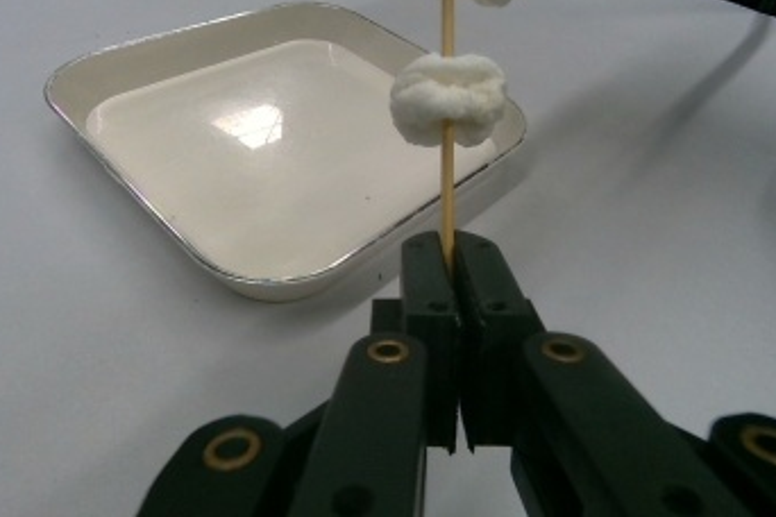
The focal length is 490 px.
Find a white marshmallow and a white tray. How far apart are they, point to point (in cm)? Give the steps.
White marshmallow: at (448, 89), depth ≈ 8.4 cm
White tray: at (228, 112), depth ≈ 21.4 cm
Offset across the image ≈ 8.7 cm
Depth offset = 21.4 − 8.4 = 13.0 cm
Total distance = √(offset across the image² + depth offset²) = √(8.7² + 13.0²) = 15.6 cm
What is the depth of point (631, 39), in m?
0.330
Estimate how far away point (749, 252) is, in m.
0.196
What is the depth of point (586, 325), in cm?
16.2
